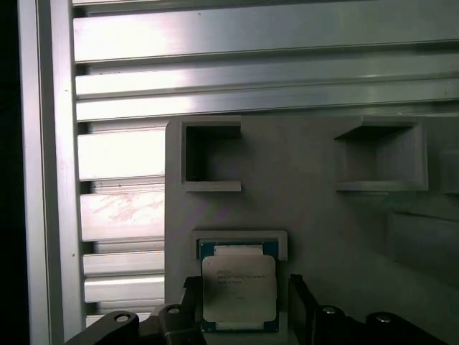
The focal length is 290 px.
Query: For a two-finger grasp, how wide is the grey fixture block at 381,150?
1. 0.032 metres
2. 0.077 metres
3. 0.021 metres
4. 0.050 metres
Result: 4.
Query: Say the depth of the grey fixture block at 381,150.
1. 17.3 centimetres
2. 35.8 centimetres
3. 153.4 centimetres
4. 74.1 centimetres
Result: 1.
